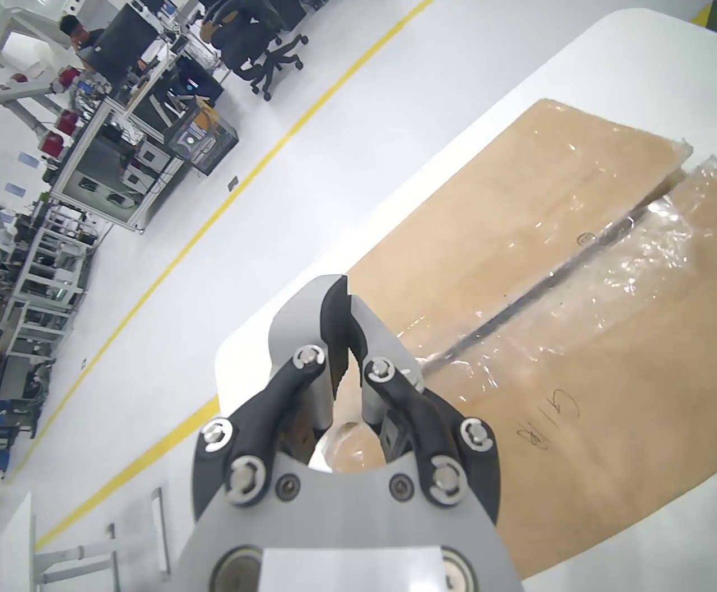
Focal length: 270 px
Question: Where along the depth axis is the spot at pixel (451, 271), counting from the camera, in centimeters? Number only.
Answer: 19.8

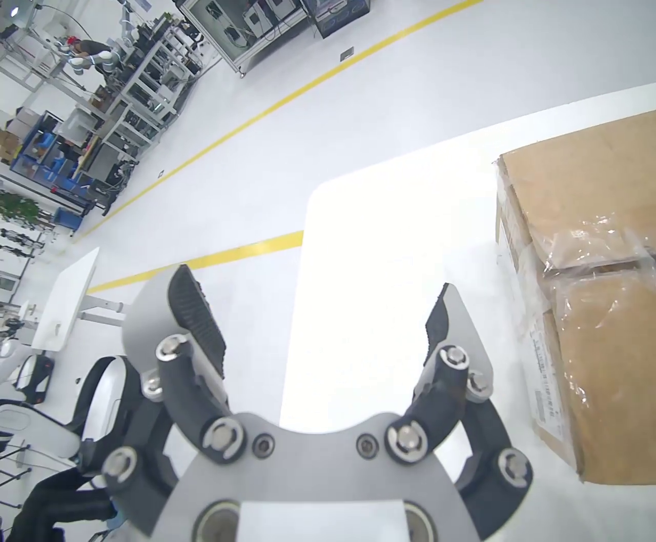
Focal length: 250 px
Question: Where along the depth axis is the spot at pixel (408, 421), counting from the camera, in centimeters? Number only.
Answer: 6.1

